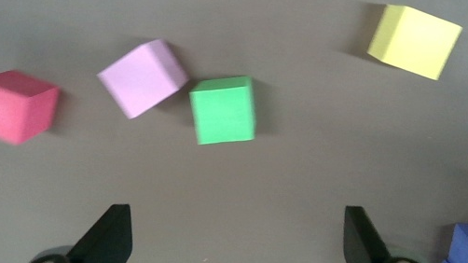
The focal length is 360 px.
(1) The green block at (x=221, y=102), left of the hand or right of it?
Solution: Left, as far as I can tell.
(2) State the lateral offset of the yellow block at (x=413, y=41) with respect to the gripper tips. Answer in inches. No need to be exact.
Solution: From here, 7 in to the right.
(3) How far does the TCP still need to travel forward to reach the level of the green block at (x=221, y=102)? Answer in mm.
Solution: 231 mm in the pointing direction.
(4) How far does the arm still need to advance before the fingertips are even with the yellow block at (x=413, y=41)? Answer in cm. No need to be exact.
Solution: The yellow block at (x=413, y=41): 21 cm.
